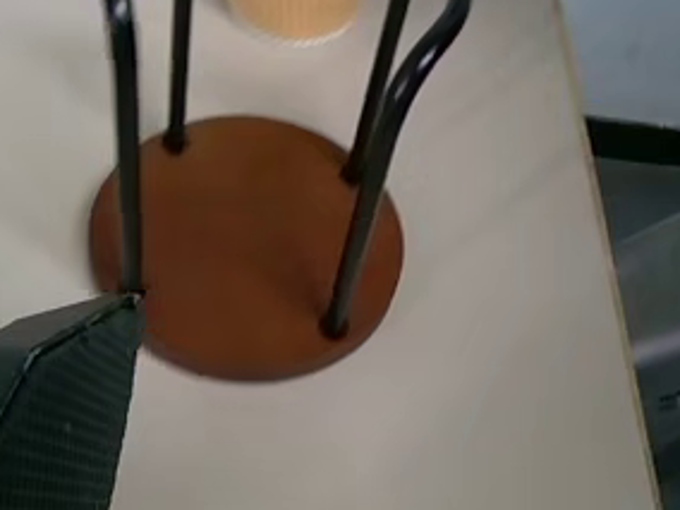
Q1. Need depth of the holder at pixel <247, 240> from the camera. Round it.
A1. Close to 32 centimetres.

Q2. depth of the point at <542, 355>
Round it.
A2. Approximately 32 centimetres.

Q3. How far does the camera sit from the point at <432, 214>? Round it.
A3. Roughly 34 centimetres.

Q4. The point at <551, 381> vs the point at <362, 238>, which is nearer the lens?
A4. The point at <362, 238> is closest.

Q5. how far apart the holder at pixel <247, 240> and the point at <551, 381>
Round it.
A5. Around 11 centimetres, point to point.

Q6. What is the depth value of the point at <221, 113>? Round it.
A6. Looks like 35 centimetres.

Q7. Distance of the point at <221, 113> relative to the point at <362, 238>? Round it.
A7. I'd say 11 centimetres.

Q8. So how far away from us is the point at <39, 226> in this picture? Round it.
A8. It's about 32 centimetres away.

